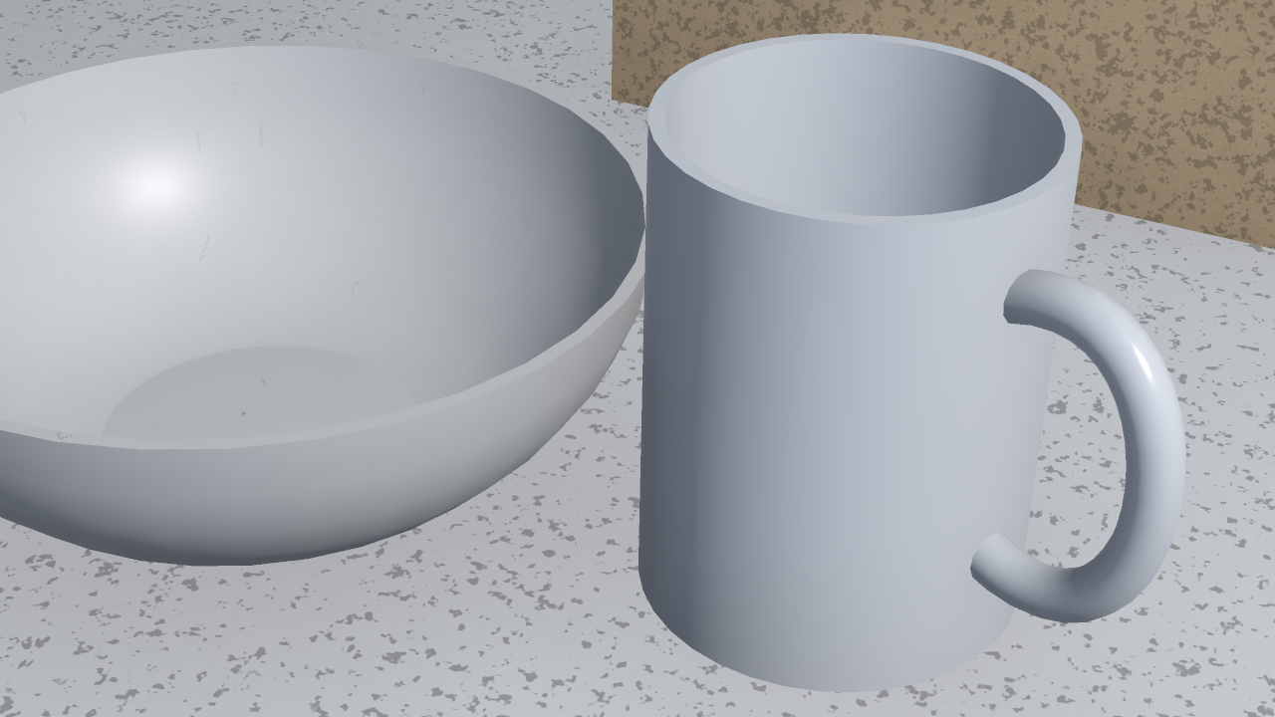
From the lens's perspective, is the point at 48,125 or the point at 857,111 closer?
the point at 857,111

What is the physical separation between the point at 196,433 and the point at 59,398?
3.3 centimetres

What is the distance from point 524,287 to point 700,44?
0.457 feet

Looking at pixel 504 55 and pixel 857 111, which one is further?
pixel 504 55

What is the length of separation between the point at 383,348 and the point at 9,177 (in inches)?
3.69

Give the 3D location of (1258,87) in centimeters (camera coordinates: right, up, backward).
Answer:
(15.5, 6.8, -53.6)

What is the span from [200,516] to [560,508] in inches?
3.73

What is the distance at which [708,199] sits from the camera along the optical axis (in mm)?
364

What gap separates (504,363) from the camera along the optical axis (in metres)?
0.481

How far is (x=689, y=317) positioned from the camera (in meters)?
0.380

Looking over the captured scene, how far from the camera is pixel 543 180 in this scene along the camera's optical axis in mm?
494

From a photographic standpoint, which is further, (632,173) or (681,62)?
(681,62)

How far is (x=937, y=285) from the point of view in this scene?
360 millimetres

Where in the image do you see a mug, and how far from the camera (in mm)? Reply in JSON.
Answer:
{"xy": [872, 362], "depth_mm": 367}

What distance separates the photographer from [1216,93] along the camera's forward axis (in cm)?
54.2

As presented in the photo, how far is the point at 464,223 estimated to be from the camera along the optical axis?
50.7 centimetres

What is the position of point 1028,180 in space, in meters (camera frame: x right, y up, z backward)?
(0.074, 0.034, -0.406)

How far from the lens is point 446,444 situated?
388 millimetres
